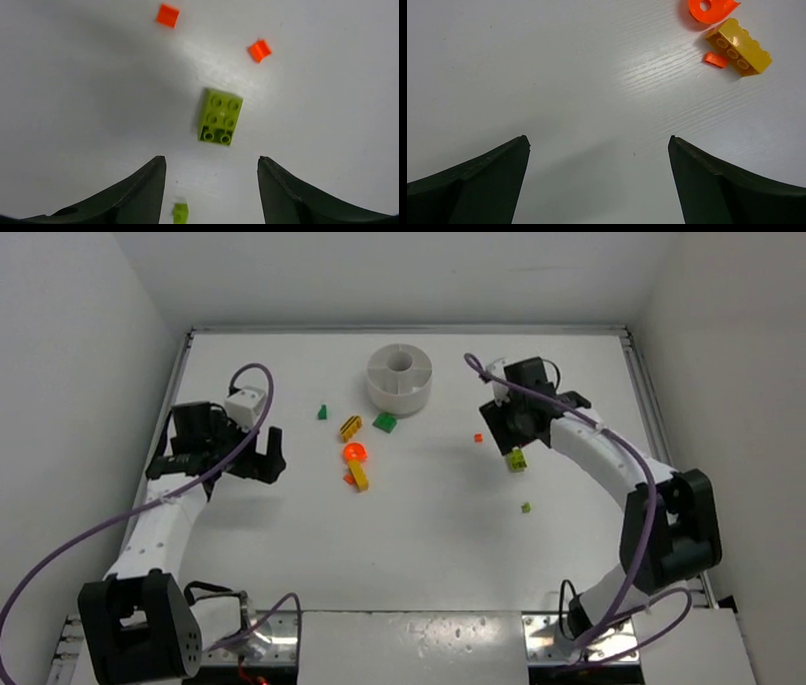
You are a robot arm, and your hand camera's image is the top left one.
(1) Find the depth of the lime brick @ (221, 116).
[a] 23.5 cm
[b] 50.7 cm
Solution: [a] 23.5 cm
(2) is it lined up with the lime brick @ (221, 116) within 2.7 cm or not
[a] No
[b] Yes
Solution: [a] No
